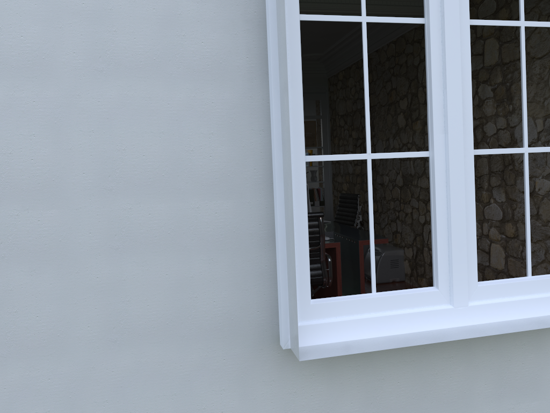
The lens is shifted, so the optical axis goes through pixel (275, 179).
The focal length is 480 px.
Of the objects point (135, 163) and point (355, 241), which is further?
point (355, 241)

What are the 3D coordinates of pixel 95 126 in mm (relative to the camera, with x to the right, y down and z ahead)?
(-671, -199, 1776)

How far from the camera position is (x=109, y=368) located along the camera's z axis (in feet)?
5.91

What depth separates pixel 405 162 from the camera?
5347 mm

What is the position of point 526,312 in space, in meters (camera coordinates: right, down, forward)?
(1.08, 0.57, 2.04)

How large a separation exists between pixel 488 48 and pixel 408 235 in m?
2.25

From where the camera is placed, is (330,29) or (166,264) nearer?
(166,264)

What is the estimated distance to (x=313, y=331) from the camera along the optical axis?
1.83 metres

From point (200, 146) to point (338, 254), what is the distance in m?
2.36

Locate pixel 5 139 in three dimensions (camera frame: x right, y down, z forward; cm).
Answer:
(-97, -14, 171)

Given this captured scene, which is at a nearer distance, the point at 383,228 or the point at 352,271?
the point at 352,271

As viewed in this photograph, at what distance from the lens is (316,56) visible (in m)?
7.04

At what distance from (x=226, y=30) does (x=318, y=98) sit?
5924mm

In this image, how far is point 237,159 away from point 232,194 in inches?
5.5

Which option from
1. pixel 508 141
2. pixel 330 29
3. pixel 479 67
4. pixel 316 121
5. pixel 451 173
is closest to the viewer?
pixel 451 173

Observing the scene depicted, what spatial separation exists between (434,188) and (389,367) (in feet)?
2.62

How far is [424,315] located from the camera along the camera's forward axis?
1937 mm

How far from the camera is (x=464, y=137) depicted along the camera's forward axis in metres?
1.98

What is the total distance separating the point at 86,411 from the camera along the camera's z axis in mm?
1786

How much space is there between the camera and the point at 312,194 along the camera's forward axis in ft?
25.4

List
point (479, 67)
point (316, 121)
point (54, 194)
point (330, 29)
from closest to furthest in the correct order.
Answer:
point (54, 194), point (479, 67), point (330, 29), point (316, 121)

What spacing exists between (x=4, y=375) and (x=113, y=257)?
56 centimetres

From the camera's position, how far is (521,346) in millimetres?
2198
